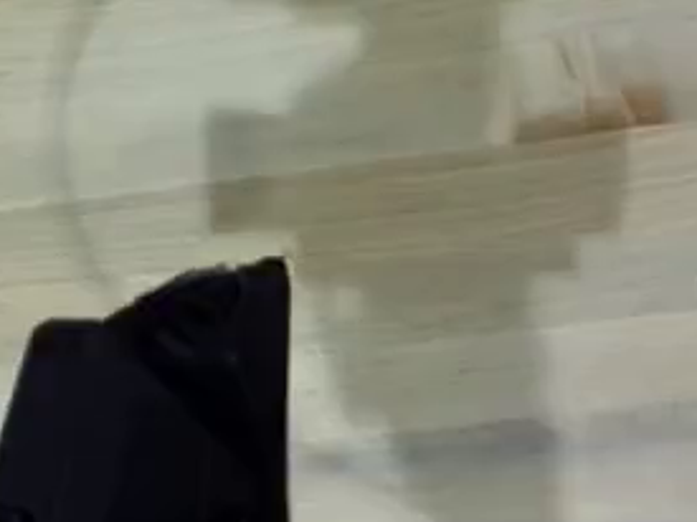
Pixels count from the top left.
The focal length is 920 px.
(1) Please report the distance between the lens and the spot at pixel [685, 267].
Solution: It's roughly 45.5 cm from the lens.
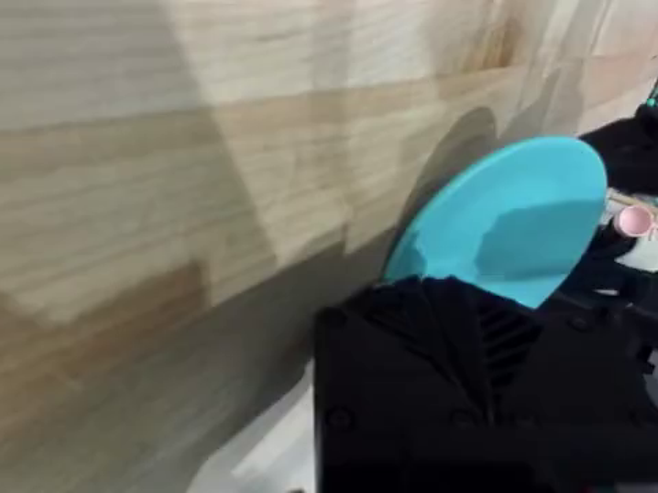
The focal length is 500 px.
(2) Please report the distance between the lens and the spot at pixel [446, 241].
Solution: It's roughly 20.8 cm from the lens.
